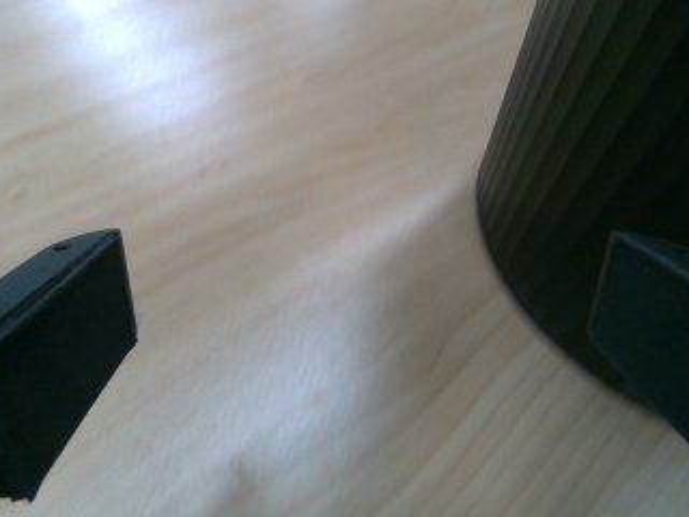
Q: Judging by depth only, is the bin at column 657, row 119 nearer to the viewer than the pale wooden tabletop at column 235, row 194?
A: Yes
